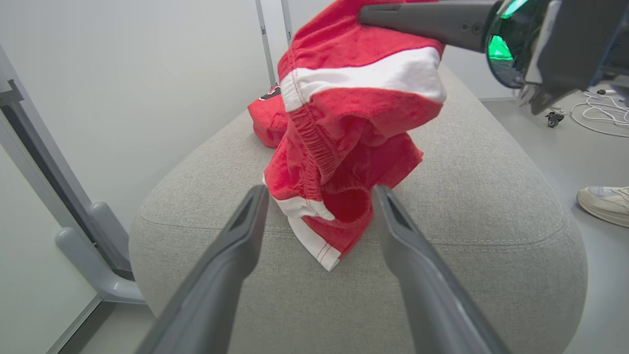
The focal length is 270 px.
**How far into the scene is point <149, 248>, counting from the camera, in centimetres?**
Its depth is about 33.6 cm.

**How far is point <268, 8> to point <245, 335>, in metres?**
It comes to 1.378 m.

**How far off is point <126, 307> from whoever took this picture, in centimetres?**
62.8 cm or so.

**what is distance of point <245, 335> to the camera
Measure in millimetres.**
342 mm, roughly.

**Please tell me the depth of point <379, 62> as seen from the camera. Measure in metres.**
Roughly 0.145 m from the viewpoint.

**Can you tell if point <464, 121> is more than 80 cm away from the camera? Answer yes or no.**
no

